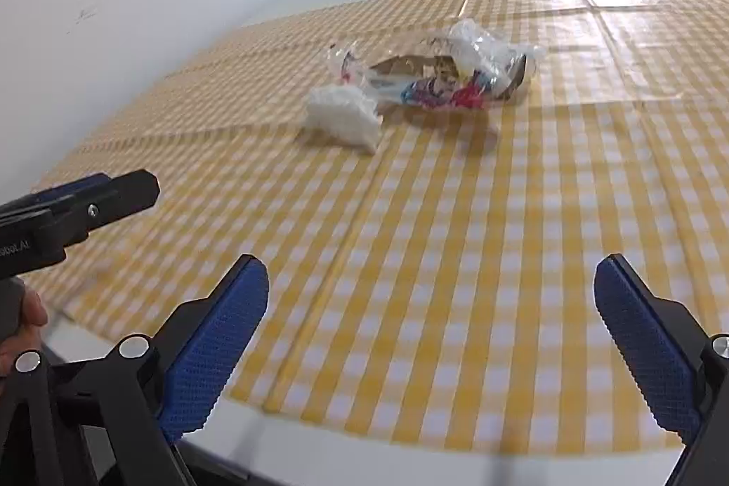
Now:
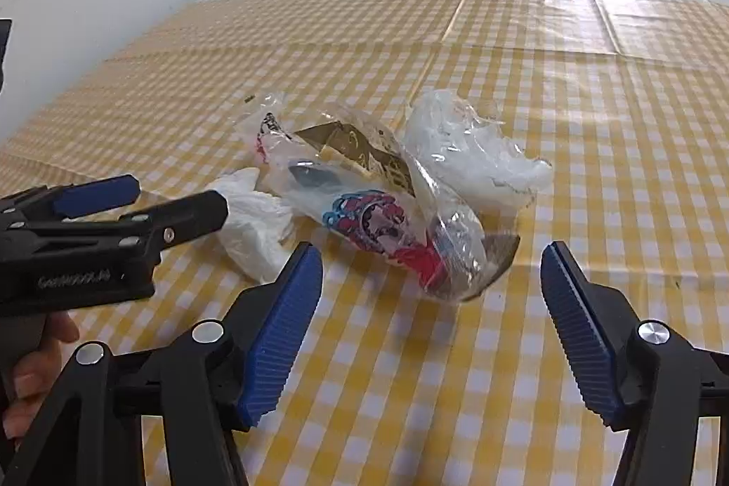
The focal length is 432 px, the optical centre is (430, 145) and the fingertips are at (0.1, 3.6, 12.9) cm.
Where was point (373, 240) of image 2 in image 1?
[437, 98]
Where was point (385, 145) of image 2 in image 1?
[436, 51]
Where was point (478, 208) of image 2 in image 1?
[499, 64]
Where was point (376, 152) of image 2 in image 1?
[429, 60]
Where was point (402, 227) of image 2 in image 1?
[455, 85]
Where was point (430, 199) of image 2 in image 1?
[470, 65]
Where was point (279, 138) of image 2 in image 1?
[359, 66]
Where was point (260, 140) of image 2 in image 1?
[344, 69]
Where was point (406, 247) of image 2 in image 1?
[459, 89]
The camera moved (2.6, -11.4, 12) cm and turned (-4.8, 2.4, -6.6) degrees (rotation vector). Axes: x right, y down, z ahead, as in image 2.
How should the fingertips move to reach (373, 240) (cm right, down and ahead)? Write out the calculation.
In image 1: (437, 98)
Lens distortion: small
With the camera's turn undone = (437, 98) rotated by (4.8, -2.4, 6.6) degrees = (426, 61)
Parallax in y = 61 - 240 = -179 px
Pixels from centre = 61 - 145 = -84 px
Depth = (focal length * move down - pixels from centre * move ahead) / parallax = (432 * (-11.4) - (-84) * 12) / (-179) = (-4924.8 - (-1008)) / (-179) = -3916.8 / (-179) = 21.9 cm
Right of the camera ≈ -3.0 cm
Down from the camera ≈ 4.9 cm
Offset = (right, down, depth) - fingertips = (-3.0, 4.9, 21.9) - (0.1, 3.6, 12.9) = (-3.1, 1.3, 9.0) cm
Between the fingers? no
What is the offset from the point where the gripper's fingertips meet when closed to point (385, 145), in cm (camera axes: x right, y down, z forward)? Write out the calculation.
In image 1: (436, 51)
Lens distortion: small
With the camera's turn undone = (436, 51) rotated by (4.8, -2.4, 6.6) degrees = (431, 13)
Parallax in y = 13 - 145 = -132 px
Pixels from centre = 13 - 145 = -132 px
Depth = (focal length * move down - pixels from centre * move ahead) / parallax = (432 * (-11.4) - (-132) * 12) / (-132) = (-4924.8 - (-1584)) / (-132) = -3340.8 / (-132) = 25.3 cm
Right of the camera = (x - centre x) * depth / focal length = (385 - 430) * 25.3 / 432 = -2.6 cm
Down from the camera = (y - centre y) * depth / focal length = (145 - 145) * 25.3 / 432 = 0.0 cm
Offset = (right, down, depth) - fingertips = (-2.6, 0.0, 25.3) - (0.1, 3.6, 12.9) = (-2.7, -3.6, 12.4) cm
Between the fingers? no
